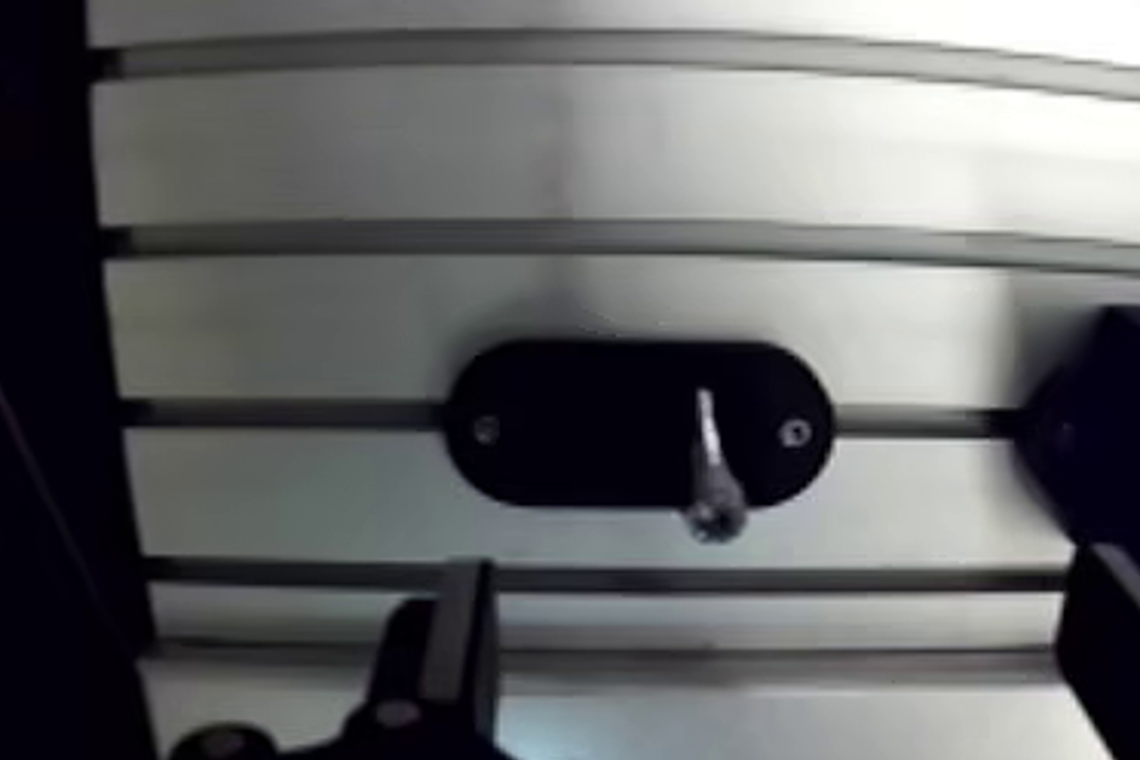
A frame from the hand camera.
**Question:** Determine whether the black oval holder at (620, 424) is narrower than 2 centimetres.
[a] Yes
[b] No
**Answer:** b

**Question:** How far does the black oval holder at (620, 424) lie from the point of view of this shot?
[a] 51.9 centimetres
[b] 150.3 centimetres
[c] 88.3 centimetres
[d] 30.5 centimetres
**Answer:** d

**Question:** Work out how long the black oval holder at (620, 424) is.
[a] 74.3 centimetres
[b] 20.1 centimetres
[c] 10.5 centimetres
[d] 38.7 centimetres
**Answer:** c

**Question:** So how far away from us is the slotted worktop at (819, 139) in this picture?
[a] 55.4 centimetres
[b] 29.3 centimetres
**Answer:** b

